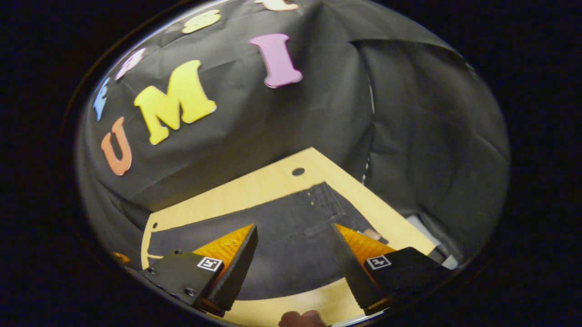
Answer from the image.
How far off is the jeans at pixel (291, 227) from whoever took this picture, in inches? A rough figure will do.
Maybe 14in.
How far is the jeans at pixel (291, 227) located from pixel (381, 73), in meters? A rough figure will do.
~0.90m
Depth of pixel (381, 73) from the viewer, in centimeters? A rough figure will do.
51cm, roughly.
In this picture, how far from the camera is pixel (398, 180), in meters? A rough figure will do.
About 0.86m from the camera.
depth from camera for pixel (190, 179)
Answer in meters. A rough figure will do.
I'd say 0.60m.
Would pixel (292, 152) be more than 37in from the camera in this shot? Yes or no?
No.
